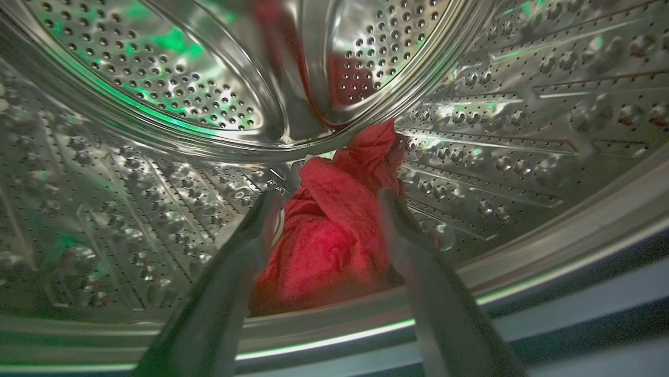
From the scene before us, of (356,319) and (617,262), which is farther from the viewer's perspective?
(356,319)

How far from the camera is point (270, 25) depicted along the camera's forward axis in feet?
0.96

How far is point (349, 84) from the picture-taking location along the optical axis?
1.193 feet

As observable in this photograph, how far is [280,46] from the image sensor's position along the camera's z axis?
1.023 feet

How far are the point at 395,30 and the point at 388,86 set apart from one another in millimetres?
74

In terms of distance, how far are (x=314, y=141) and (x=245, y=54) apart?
15.2cm

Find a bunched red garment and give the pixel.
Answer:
[329,235]

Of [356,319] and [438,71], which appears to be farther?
[438,71]

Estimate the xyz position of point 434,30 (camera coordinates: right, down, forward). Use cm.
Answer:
(12.8, -19.3, 32.4)

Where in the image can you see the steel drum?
[157, 95]

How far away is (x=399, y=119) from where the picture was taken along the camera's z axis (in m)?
0.37

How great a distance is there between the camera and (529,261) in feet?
0.42

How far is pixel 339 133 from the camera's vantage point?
0.40 meters

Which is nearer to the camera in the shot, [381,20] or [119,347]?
[119,347]

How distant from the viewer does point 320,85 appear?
14.07 inches

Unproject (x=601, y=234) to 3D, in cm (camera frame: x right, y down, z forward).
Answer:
(11.8, 2.3, 10.9)

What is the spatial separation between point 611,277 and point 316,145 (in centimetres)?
34.7

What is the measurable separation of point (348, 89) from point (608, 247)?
12.79 inches

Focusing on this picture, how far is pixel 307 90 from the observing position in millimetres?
357
